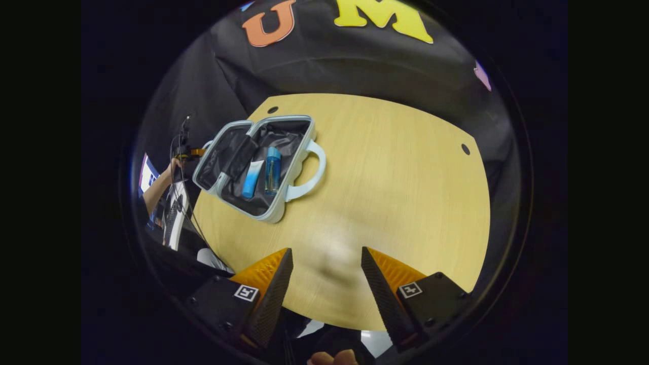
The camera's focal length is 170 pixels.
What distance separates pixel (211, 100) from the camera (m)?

approx. 0.576 meters

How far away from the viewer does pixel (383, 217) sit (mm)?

approx. 350 millimeters

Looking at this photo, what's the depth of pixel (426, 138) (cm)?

approx. 40.3 centimeters

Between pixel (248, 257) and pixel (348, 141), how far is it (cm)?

approx. 45.1 centimeters

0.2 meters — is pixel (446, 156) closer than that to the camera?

no

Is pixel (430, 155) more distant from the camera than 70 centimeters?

no

